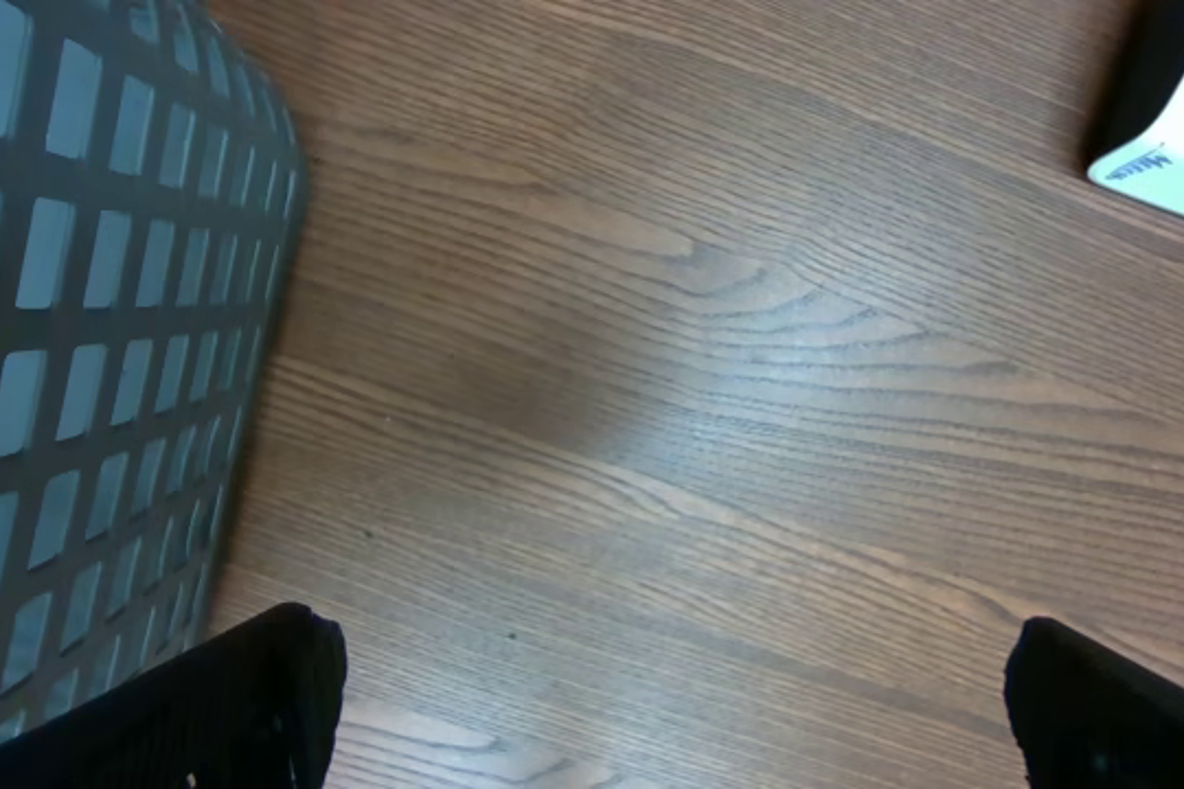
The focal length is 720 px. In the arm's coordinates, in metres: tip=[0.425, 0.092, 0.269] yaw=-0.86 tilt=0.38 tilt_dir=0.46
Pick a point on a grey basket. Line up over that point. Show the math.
Grey basket: at (134, 176)
Going straight down, the gripper lands at: (613, 413)
Gap right in the picture ≈ -0.132 m
Gap up in the picture ≈ 0.082 m
Picture right, in the arm's axes = (cos(yaw), sin(yaw)) = (cos(-0.86), sin(-0.86)) = (0.652, -0.758)
Picture up, in the arm's axes = (-sin(yaw), cos(yaw)) = (0.758, 0.652)
Move = gap right × picture right + gap up × picture up = -0.132 × (0.652, -0.758) + 0.082 × (0.758, 0.652) = (-0.024, 0.154) m
Goal = tip + move = (0.425, 0.092) + (-0.024, 0.154) = (0.401, 0.246) m
Length of the move = √((-0.024)² + 0.154²) = 0.156 m
Lined up already (within 0.02 m)? 0.156 ≥ 0.02, so no
